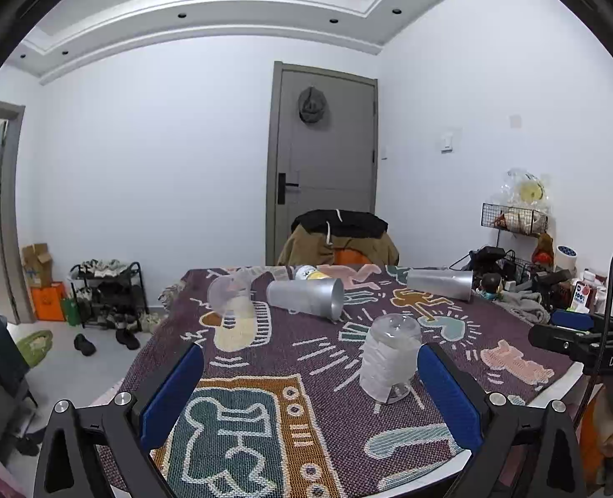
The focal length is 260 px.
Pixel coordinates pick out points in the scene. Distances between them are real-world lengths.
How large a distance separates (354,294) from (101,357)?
1704 mm

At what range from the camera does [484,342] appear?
1.241 ft

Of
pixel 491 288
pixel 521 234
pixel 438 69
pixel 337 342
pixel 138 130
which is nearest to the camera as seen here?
pixel 337 342

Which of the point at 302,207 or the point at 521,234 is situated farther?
the point at 302,207

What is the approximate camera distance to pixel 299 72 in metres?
1.682

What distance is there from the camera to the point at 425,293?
0.636 metres

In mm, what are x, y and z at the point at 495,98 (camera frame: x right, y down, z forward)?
(872, -729, 797)

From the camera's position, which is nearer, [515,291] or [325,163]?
[515,291]

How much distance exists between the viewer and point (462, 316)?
1.654 feet

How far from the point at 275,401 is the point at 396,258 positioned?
115.2 cm

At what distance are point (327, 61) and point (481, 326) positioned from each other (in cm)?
215.9

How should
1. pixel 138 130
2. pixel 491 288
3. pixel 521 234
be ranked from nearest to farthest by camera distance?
pixel 491 288
pixel 521 234
pixel 138 130

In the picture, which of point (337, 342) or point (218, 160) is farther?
point (218, 160)

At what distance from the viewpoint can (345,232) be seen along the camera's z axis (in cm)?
133.0

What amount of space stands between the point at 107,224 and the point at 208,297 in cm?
179.5

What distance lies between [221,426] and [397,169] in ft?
6.038

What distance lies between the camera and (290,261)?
1278 mm

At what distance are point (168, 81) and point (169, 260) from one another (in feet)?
4.704

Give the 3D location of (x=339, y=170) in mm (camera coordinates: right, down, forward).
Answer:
(257, -624, 1948)

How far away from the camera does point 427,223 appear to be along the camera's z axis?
142.4 centimetres

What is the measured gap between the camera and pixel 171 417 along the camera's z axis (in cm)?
6.8

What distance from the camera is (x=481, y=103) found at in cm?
88.8

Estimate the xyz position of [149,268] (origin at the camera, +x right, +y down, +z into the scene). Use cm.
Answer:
(-122.9, 13.0, 173.6)
